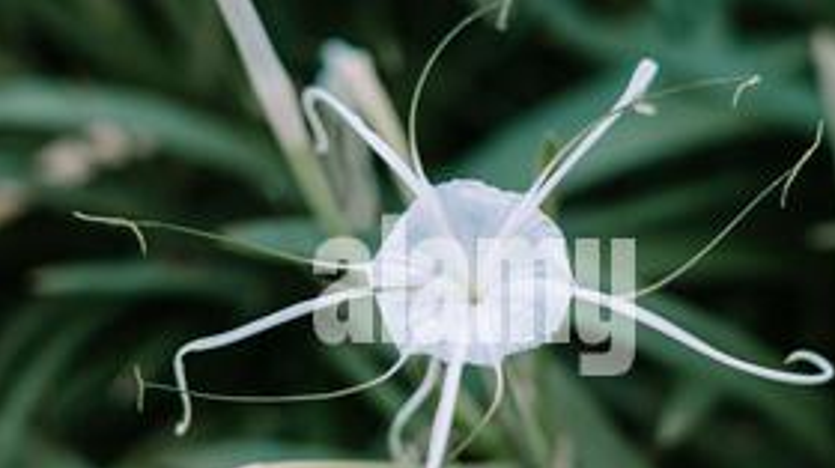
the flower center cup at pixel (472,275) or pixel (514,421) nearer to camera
the flower center cup at pixel (472,275)
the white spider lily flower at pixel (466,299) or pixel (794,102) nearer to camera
the white spider lily flower at pixel (466,299)
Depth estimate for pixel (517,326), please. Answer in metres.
roughly 0.529 metres
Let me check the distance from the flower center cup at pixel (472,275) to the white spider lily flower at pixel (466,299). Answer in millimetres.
roughly 6 millimetres
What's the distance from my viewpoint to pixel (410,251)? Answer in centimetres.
roughly 53.5 centimetres
